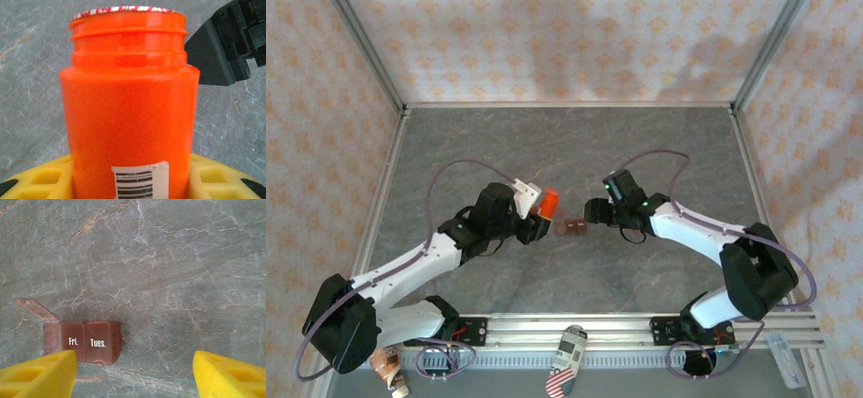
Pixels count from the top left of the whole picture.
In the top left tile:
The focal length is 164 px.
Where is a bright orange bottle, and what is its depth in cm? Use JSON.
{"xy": [129, 103], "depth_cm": 4.6}
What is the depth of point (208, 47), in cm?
13.9
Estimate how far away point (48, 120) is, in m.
0.217
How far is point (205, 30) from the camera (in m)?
0.135
